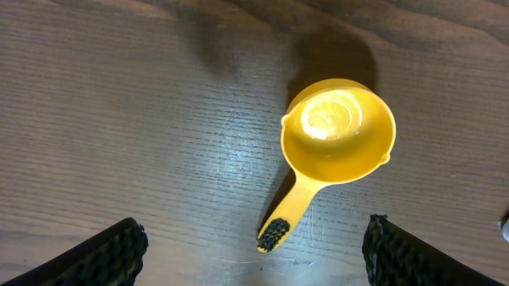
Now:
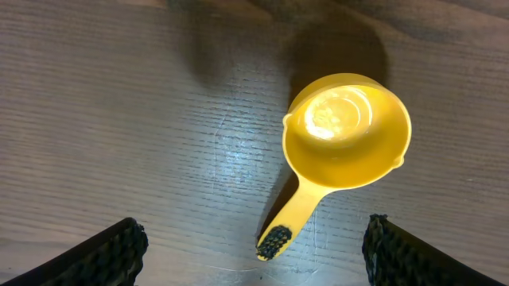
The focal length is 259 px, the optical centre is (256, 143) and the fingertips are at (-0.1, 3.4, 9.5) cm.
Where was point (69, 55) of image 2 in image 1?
[87, 62]
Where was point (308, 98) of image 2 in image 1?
[304, 101]
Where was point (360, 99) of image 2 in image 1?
[351, 102]
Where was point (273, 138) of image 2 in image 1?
[272, 137]
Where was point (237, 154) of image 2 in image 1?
[239, 152]
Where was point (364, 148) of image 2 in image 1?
[355, 146]
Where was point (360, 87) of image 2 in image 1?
[351, 91]
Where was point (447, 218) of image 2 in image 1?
[433, 212]
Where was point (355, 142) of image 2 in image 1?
[347, 141]
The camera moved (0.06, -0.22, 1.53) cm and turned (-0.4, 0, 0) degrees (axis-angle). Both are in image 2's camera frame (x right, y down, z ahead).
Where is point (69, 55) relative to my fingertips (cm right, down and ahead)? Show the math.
In image 1: (87, 62)
Lens distortion: small
With the camera's turn undone = (87, 62) rotated by (0.4, 0, 0) degrees = (87, 60)
Disparity in x = 87 - 69 = 18 px
Pixels from centre = 87 - 256 = -169 px
Depth = (focal length * move right - pixels from centre * move ahead) / disparity = (259 * 0.06 - (-169) * 1.53) / 18 = (15.54 - (-258.57)) / 18 = 274.11 / 18 = 15.2 cm
Right of the camera ≈ -11.1 cm
Down from the camera ≈ -5.3 cm
From the fingertips = (right, down, depth) - fingertips = (-11.1, -5.3, 15.2) - (-0.1, 3.4, 9.5) = (-11.0, -8.7, 5.7) cm
Between the fingers? no
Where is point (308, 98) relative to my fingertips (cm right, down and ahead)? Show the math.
In image 1: (304, 101)
Lens distortion: small
With the camera's turn undone = (304, 101) rotated by (0.4, 0, 0) degrees = (304, 99)
Disparity in x = 304 - 308 = -4 px, too small to triangulate
Estimated depth ≈ 12.5 cm
Right of the camera = (x - centre x) * depth / focal length = (308 - 256) * 12.5 / 259 = 2.5 cm
Down from the camera = (y - centre y) * depth / focal length = (98 - 143) * 12.5 / 259 = -2.2 cm
From the fingertips = (right, down, depth) - fingertips = (2.5, -2.2, 12.5) - (-0.1, 3.4, 9.5) = (2.6, -5.6, 3.0) cm
Between the fingers? no
